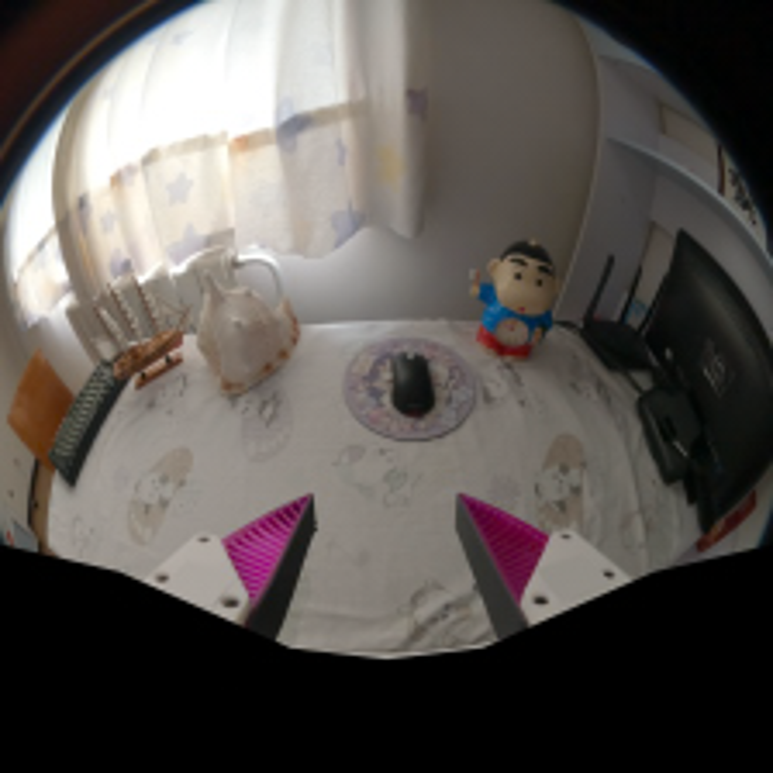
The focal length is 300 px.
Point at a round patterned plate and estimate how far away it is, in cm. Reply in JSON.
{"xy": [367, 377], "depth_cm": 51.7}
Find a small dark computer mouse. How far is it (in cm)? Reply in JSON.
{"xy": [412, 388], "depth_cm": 46.9}
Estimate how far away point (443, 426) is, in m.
0.456
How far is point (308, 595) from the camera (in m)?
0.293
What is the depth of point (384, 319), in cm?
89.7
